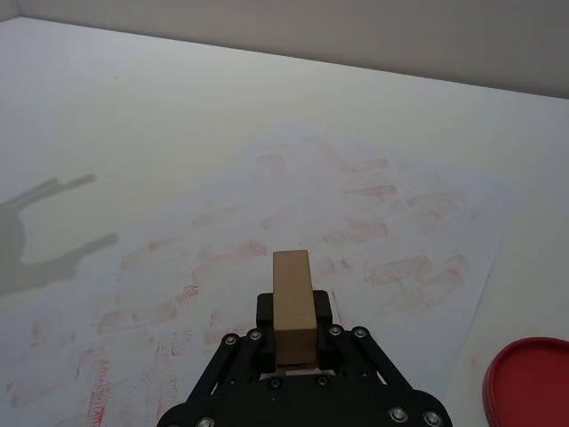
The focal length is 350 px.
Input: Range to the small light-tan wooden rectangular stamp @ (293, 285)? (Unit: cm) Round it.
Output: 16cm.
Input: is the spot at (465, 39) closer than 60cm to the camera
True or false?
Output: True.
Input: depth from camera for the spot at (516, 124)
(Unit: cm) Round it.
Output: 31cm.
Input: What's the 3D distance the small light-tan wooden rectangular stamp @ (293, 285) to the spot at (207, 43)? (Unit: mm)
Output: 458mm.
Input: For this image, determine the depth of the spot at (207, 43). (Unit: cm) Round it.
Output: 51cm.
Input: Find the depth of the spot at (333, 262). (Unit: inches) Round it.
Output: 8in.
